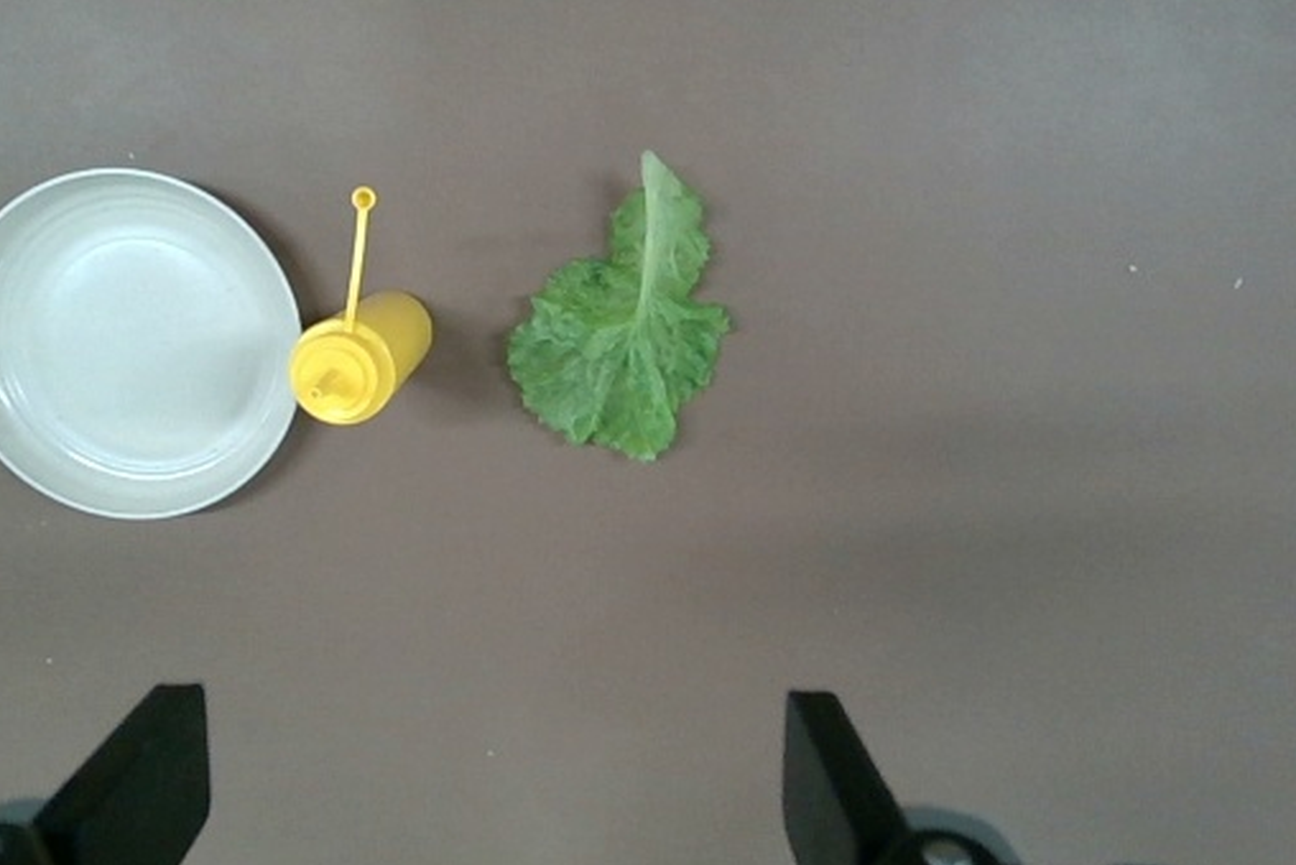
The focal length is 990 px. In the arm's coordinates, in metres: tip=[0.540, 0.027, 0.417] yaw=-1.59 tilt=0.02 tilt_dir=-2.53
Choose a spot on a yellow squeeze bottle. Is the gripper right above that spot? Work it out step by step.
Yellow squeeze bottle: pixel (355, 355)
Going straight down, the gripper lands at: (537, 367)
Error right in the image: about -0.075 m
Error up in the image: about 0.026 m
Image right, in the arm's axes = (cos(yaw), sin(yaw)) = (cos(-1.59), sin(-1.59)) = (-0.019, -1.000)
Image up, in the arm's axes = (-sin(yaw), cos(yaw)) = (1.000, -0.019)
Move = error right * image right + error up * image up = -0.075 * (-0.019, -1.000) + 0.026 * (1.000, -0.019) = (0.027, 0.075) m
New position = tip + move = (0.540, 0.027) + (0.027, 0.075) = (0.567, 0.102) m
Length of the move = sqrt(0.027^2 + 0.075^2) = 0.080 m
Lined up (within 0.02 m)? 0.080 >= 0.02, so no
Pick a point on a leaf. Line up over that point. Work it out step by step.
Leaf: pixel (611, 350)
Going straight down, the gripper lands at: (537, 367)
Error right in the image: about 0.042 m
Error up in the image: about 0.010 m
Image right, in the arm's axes = (cos(yaw), sin(yaw)) = (cos(-1.59), sin(-1.59)) = (-0.019, -1.000)
Image up, in the arm's axes = (-sin(yaw), cos(yaw)) = (1.000, -0.019)
Move = error right * image right + error up * image up = 0.042 * (-0.019, -1.000) + 0.010 * (1.000, -0.019) = (0.009, -0.042) m
New position = tip + move = (0.540, 0.027) + (0.009, -0.042) = (0.549, -0.015) m
Length of the move = sqrt(0.009^2 + (-0.042)^2) = 0.043 m
Lined up already (within 0.02 m)? 0.043 >= 0.02, so no
